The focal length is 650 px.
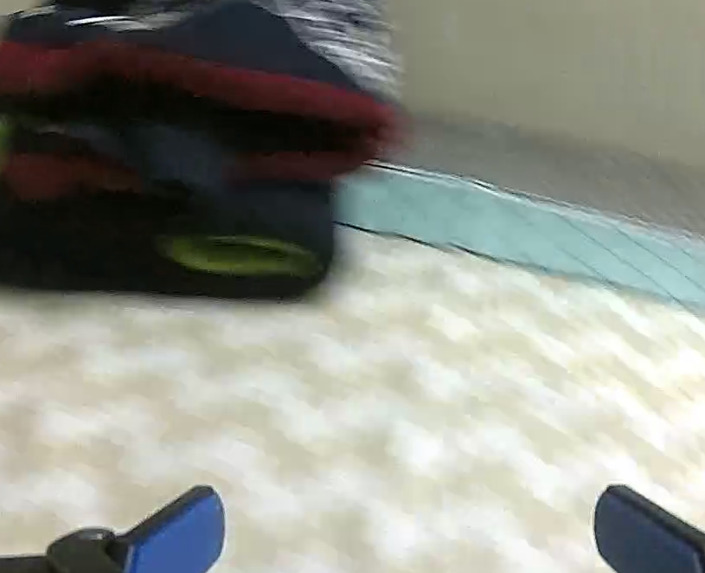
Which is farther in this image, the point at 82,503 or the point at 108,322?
the point at 108,322

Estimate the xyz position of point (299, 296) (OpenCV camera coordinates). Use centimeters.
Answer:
(-2.3, 0.4, 27.9)

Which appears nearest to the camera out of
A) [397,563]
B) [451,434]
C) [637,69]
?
[397,563]

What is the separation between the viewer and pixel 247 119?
0.904 ft

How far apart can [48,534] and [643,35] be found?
0.407m

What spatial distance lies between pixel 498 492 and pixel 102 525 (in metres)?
0.129

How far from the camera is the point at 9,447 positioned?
0.202 metres

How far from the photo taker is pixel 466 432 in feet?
0.730

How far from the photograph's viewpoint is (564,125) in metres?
0.406

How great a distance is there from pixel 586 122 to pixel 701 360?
0.661 ft

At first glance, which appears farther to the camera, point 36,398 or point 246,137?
point 246,137

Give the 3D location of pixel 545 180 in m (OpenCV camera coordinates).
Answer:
(0.120, -0.068, 0.390)

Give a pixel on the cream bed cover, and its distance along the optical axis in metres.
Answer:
(402, 400), 0.234 metres

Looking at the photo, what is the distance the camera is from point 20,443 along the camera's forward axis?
0.672 feet

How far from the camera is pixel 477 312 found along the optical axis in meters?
0.280

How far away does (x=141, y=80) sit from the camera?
264 mm

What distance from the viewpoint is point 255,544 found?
0.181 meters

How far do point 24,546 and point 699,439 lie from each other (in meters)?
0.245
